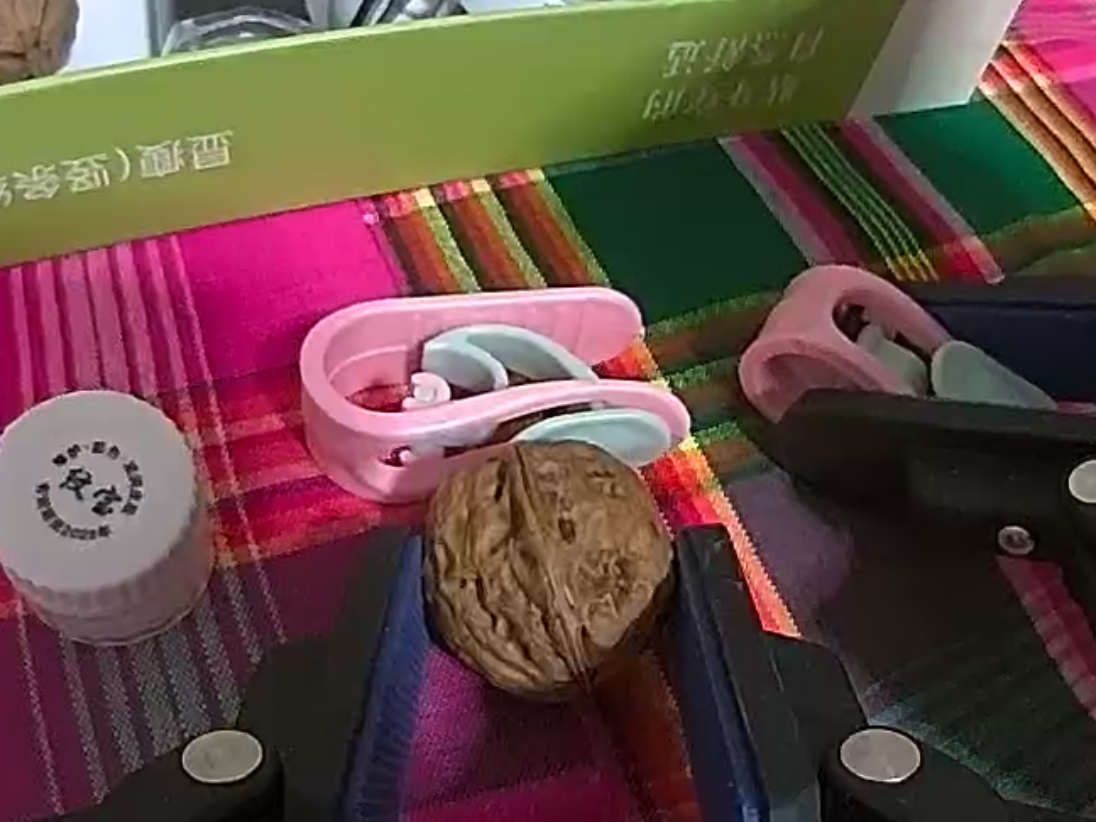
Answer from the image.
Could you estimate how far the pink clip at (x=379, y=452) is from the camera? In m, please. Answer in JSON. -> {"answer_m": 0.124}
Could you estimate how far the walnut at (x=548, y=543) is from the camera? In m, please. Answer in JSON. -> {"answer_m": 0.108}
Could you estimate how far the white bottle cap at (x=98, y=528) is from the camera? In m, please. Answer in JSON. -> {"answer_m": 0.106}
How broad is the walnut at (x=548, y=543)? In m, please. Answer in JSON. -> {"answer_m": 0.026}
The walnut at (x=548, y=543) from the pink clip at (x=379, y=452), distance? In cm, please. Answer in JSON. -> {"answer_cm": 2.7}
